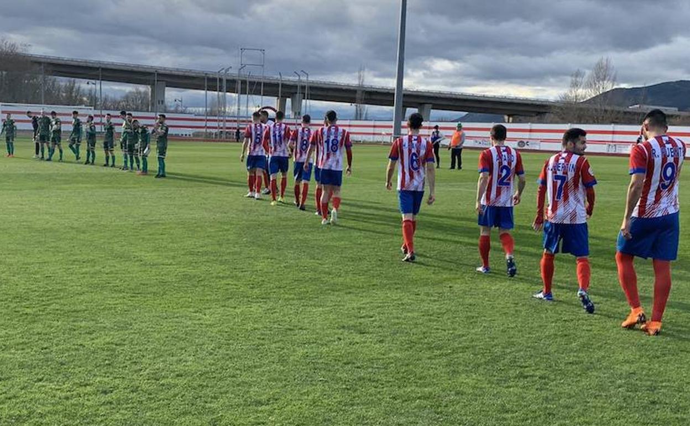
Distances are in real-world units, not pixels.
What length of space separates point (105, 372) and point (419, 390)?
2.21 metres

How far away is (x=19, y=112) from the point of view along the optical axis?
163 ft

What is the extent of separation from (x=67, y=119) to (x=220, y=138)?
20627 mm

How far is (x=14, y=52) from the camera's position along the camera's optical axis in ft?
253

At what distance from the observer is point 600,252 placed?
31.5ft

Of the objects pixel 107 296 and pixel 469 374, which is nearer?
pixel 469 374

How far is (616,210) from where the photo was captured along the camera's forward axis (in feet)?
47.3

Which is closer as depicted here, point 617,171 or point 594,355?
point 594,355

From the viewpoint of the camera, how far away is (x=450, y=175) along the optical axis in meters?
23.8

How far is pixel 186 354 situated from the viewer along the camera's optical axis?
4.73 metres

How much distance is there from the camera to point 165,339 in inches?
199

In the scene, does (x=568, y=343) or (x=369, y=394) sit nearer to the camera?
(x=369, y=394)

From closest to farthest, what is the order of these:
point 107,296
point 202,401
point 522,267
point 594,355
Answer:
point 202,401, point 594,355, point 107,296, point 522,267

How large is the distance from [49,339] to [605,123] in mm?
78991

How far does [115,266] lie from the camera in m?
7.56

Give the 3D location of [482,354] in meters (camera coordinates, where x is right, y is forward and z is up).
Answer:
(1.11, 4.94, -1.14)

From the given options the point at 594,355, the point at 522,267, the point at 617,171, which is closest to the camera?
the point at 594,355

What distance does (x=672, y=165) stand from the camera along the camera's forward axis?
218 inches

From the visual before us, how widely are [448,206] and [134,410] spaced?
11.6 meters

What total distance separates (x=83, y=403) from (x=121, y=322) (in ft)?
5.48

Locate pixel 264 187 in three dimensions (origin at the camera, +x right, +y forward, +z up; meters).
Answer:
(-2.27, 17.30, 0.73)

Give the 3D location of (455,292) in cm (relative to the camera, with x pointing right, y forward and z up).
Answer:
(125, 696, -90)

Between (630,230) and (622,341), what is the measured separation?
3.39ft
